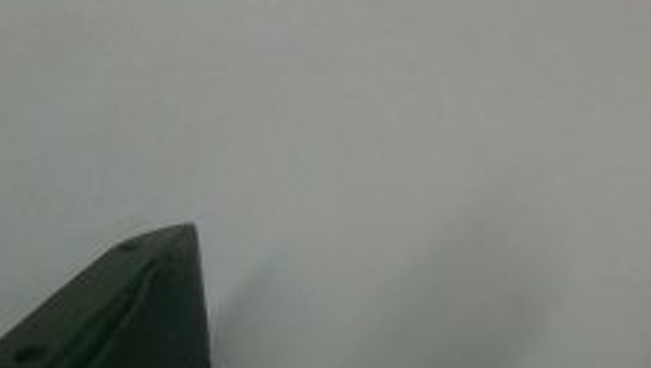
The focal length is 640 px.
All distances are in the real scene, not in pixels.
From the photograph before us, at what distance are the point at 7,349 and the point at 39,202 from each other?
2.65 inches

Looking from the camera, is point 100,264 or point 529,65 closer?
point 100,264

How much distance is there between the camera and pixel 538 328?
129 mm

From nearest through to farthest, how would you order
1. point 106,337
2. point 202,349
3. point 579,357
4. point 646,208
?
point 106,337
point 202,349
point 579,357
point 646,208

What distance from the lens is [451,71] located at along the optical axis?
6.23 inches

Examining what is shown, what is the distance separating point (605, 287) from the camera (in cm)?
13.6

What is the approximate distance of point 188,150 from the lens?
0.451 feet

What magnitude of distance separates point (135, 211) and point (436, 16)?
0.09m

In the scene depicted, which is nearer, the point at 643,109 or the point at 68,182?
the point at 68,182

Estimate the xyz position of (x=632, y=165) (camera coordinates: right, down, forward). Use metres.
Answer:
(0.078, -0.005, 0.153)

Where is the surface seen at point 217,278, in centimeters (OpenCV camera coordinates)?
(-2.0, 1.9, 12.6)

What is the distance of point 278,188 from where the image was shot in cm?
13.6

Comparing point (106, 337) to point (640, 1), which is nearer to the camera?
point (106, 337)

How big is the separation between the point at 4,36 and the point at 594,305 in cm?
13.9

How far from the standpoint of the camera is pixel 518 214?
0.464 feet

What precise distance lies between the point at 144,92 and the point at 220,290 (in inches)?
1.88

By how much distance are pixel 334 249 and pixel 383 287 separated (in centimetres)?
1.3

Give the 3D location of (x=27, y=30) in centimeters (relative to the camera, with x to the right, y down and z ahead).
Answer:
(-6.3, -3.2, 14.6)

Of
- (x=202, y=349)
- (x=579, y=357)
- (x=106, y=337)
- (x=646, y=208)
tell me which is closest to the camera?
(x=106, y=337)

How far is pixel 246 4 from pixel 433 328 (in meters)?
0.09

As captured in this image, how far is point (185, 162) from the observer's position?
5.36 inches

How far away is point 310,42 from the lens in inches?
6.13

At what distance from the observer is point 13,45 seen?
0.470 ft
